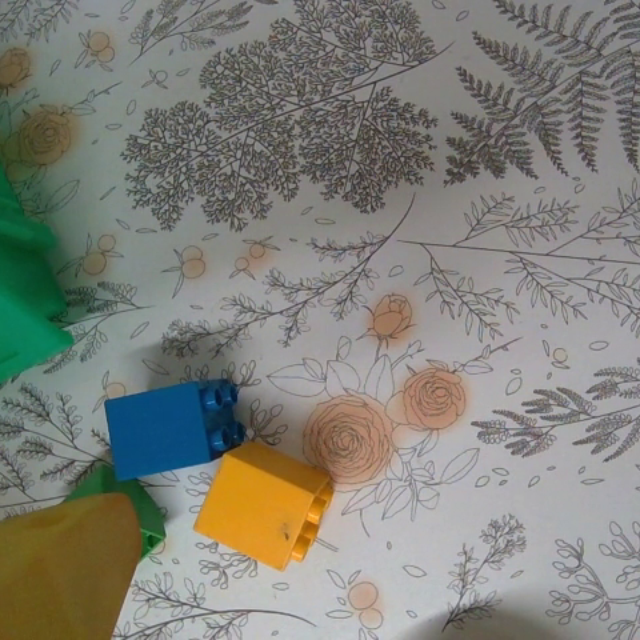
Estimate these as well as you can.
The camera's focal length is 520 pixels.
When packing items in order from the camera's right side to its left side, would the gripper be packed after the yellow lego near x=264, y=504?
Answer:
No
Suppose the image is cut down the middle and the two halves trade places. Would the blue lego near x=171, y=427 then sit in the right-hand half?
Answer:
Yes
